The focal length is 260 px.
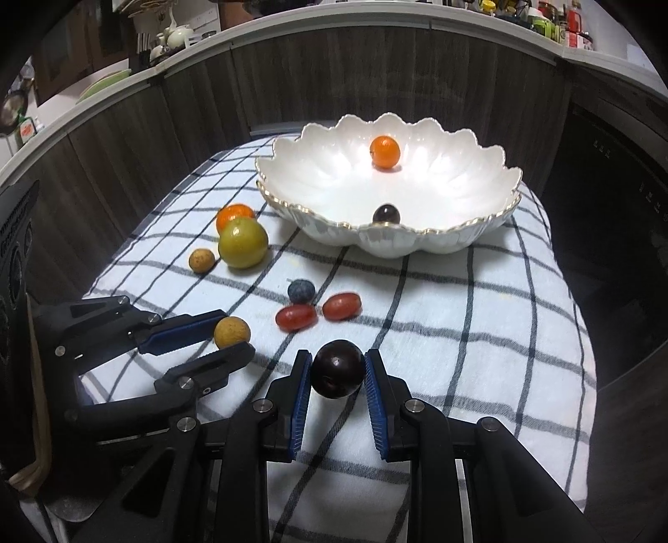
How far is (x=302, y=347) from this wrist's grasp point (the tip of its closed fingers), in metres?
0.058

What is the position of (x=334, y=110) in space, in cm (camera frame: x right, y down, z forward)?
(-0.9, -53.1, 63.7)

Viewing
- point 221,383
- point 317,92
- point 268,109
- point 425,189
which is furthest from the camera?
point 268,109

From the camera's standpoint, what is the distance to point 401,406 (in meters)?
0.078

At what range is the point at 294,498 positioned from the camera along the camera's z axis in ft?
0.371

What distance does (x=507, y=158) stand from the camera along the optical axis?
0.577m

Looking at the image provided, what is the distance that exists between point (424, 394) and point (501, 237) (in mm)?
190

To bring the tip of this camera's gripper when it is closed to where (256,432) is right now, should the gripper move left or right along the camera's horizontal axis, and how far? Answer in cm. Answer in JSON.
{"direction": "left", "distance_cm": 2.5}

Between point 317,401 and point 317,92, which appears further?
point 317,92

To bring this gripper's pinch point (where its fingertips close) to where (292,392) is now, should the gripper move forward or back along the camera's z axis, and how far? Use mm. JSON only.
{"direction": "back", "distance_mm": 42}

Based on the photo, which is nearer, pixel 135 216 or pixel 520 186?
pixel 520 186

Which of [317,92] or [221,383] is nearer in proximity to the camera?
[221,383]

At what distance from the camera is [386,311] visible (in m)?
0.194

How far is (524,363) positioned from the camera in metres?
0.147

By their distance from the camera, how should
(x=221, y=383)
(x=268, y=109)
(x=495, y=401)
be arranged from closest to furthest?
(x=221, y=383) < (x=495, y=401) < (x=268, y=109)

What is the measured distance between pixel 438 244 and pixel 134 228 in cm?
103.0

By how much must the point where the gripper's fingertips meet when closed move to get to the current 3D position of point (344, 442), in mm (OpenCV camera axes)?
(3, 57, 7)

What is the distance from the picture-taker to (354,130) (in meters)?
0.331

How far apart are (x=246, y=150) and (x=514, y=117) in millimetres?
703

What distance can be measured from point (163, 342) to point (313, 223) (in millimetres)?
127

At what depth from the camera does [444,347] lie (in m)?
0.169

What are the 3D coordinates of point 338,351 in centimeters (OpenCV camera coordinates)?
(0.0, 2.7, 11.0)

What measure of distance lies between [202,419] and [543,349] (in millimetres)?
261

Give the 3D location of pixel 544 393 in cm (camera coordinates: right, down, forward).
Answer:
(14.9, 7.6, 12.8)

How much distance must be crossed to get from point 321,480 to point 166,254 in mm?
291

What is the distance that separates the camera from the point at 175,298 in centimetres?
22.1

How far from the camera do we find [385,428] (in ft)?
0.231
